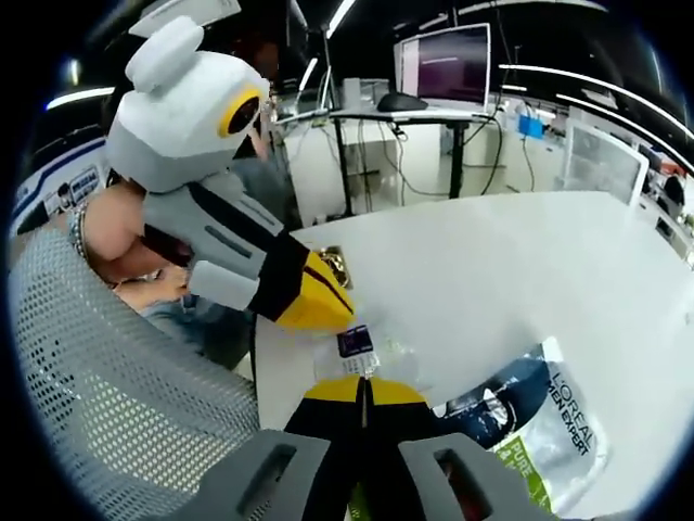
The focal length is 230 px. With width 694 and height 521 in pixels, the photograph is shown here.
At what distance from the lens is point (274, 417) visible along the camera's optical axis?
0.109 meters

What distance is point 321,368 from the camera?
13.5cm

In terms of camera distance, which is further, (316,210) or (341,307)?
(316,210)

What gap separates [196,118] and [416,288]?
179 millimetres

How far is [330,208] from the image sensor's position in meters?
1.638

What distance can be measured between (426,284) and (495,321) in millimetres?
63

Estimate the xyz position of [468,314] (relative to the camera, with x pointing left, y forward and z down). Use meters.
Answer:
(-0.080, 0.155, 0.032)

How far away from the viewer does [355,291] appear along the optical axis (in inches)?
7.23

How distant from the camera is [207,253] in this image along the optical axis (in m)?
0.073

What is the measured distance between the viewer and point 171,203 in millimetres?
67

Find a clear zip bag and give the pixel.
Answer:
[361,350]

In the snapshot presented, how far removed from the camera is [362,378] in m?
0.109

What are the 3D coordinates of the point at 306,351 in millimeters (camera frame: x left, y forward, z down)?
(37, 146, 54)

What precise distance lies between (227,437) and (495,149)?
3668mm

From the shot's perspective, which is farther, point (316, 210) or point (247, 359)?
point (316, 210)

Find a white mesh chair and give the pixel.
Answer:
(98, 369)

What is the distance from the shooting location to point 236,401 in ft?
0.364

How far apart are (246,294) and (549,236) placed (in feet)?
1.089

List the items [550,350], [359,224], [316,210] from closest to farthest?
[550,350]
[359,224]
[316,210]
